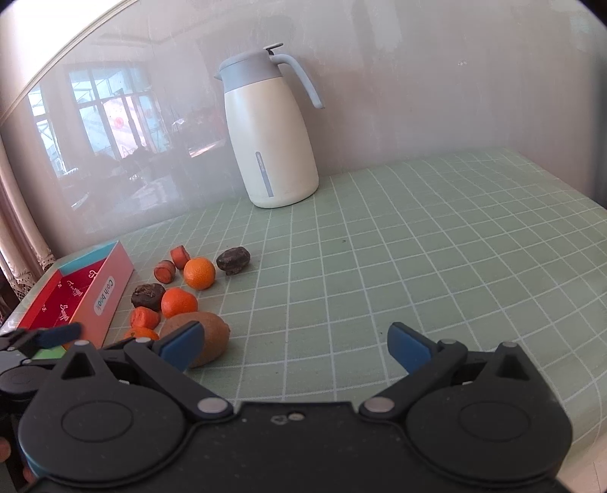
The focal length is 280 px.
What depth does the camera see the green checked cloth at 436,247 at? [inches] Approx. 11.0 in
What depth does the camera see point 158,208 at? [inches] Approx. 24.0 in
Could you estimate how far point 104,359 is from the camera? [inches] Approx. 2.8 in
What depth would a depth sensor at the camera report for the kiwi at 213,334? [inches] Approx. 8.4 in
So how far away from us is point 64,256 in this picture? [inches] Approx. 25.4 in
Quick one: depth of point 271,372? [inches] Approx. 8.1 in
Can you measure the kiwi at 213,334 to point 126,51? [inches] Approx. 24.7 in
